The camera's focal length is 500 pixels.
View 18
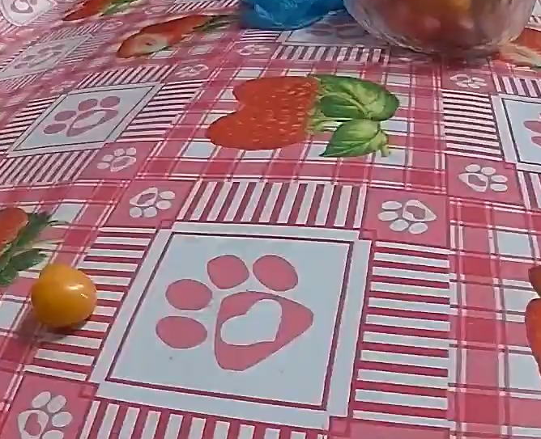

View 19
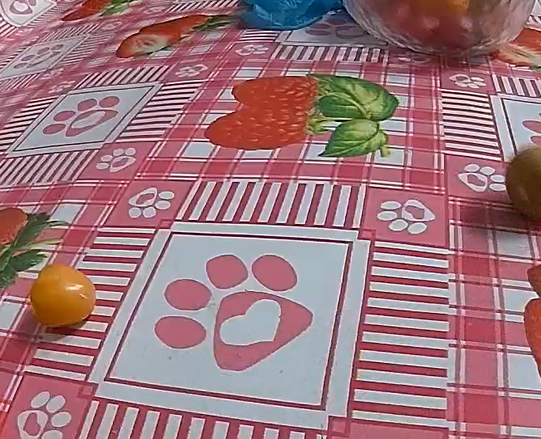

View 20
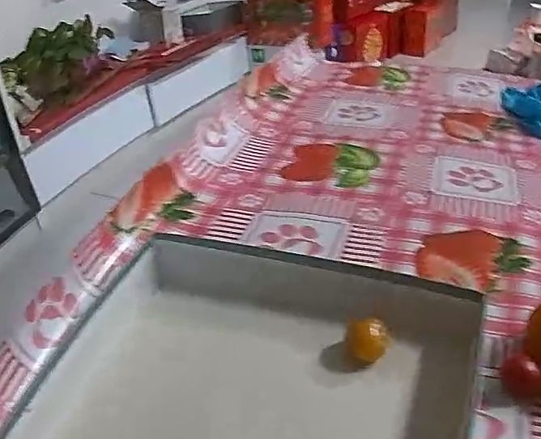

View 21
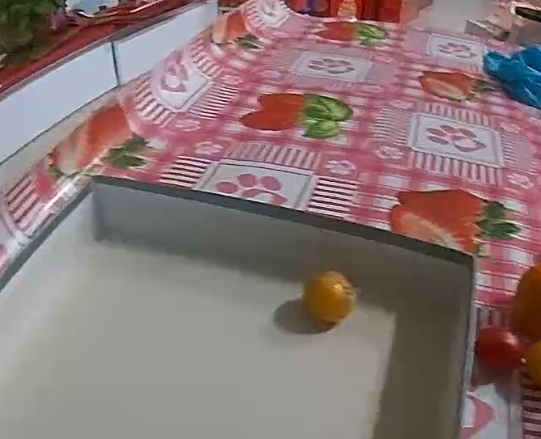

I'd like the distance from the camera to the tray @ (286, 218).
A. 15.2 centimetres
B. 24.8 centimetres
B. 24.8 centimetres
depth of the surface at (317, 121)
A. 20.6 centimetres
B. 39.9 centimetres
B. 39.9 centimetres
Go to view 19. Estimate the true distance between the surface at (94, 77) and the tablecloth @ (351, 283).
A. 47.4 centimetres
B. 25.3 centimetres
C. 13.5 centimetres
B. 25.3 centimetres
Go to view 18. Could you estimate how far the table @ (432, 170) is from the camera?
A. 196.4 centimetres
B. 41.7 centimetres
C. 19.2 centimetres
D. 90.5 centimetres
C. 19.2 centimetres
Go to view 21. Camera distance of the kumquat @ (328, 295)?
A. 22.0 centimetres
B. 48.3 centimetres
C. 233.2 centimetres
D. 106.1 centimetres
A. 22.0 centimetres
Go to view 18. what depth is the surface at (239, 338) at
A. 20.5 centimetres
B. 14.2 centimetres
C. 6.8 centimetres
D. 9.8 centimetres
B. 14.2 centimetres
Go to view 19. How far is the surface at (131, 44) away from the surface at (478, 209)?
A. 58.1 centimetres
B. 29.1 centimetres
B. 29.1 centimetres
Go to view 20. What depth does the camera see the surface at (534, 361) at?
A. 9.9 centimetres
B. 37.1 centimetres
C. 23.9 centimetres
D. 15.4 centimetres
C. 23.9 centimetres
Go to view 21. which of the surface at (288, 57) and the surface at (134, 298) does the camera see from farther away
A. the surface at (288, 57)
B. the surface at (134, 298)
A. the surface at (288, 57)
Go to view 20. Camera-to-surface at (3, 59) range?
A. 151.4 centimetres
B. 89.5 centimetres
A. 151.4 centimetres
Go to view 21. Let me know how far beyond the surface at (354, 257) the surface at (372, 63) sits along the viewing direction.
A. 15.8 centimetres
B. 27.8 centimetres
B. 27.8 centimetres
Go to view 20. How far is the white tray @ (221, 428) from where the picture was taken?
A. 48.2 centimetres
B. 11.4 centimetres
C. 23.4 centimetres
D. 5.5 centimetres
C. 23.4 centimetres
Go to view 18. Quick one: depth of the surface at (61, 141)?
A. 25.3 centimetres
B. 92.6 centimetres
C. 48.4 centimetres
A. 25.3 centimetres
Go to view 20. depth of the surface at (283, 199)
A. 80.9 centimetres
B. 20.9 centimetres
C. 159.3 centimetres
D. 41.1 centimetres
D. 41.1 centimetres
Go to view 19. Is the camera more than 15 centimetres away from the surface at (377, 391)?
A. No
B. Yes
A. No
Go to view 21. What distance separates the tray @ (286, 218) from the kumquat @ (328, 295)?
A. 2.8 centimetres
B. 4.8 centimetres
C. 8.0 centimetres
B. 4.8 centimetres
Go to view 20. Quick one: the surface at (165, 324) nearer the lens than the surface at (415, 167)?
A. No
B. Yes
B. Yes
